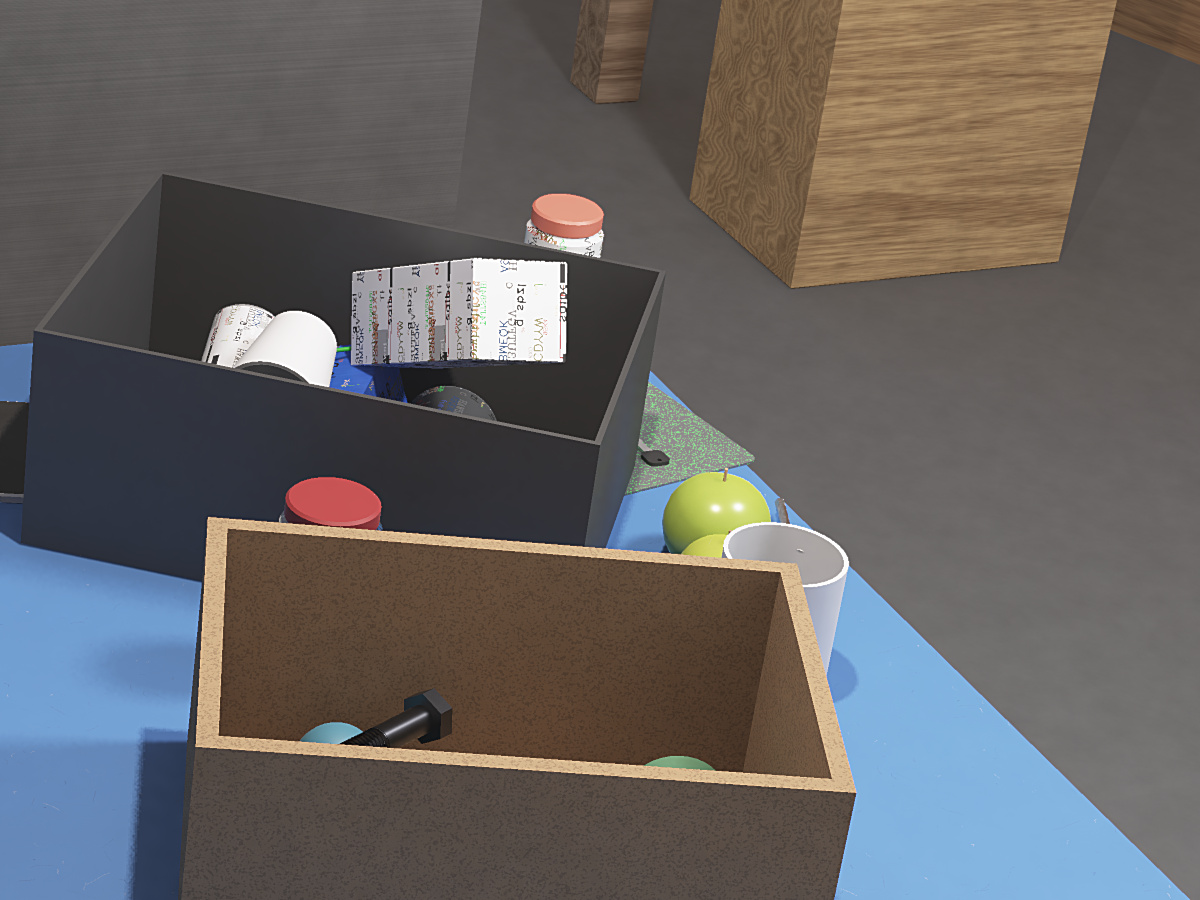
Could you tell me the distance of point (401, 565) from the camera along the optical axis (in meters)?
2.07

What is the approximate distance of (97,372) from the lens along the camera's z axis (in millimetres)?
2247

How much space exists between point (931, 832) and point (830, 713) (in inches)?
9.61

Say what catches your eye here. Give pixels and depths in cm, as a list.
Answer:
- key (652, 455): 256.2 cm

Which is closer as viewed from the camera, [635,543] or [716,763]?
[716,763]

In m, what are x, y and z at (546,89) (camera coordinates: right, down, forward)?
(-0.084, -0.563, 5.074)

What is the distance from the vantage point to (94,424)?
226.6cm

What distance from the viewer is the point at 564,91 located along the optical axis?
16.658 feet

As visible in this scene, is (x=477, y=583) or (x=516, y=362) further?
(x=516, y=362)

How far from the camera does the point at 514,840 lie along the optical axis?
1873 millimetres

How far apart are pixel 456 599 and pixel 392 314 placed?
36.0 centimetres

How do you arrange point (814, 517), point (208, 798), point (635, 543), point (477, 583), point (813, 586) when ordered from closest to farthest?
point (208, 798) < point (477, 583) < point (813, 586) < point (635, 543) < point (814, 517)

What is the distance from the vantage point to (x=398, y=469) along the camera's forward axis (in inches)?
88.24

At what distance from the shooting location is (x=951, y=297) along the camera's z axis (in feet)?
15.06

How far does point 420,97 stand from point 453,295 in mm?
702

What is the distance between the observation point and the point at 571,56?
205.27 inches

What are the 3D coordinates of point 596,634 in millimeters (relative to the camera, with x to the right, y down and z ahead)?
(-2, 119, 2103)

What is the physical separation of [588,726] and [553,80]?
10.080 ft
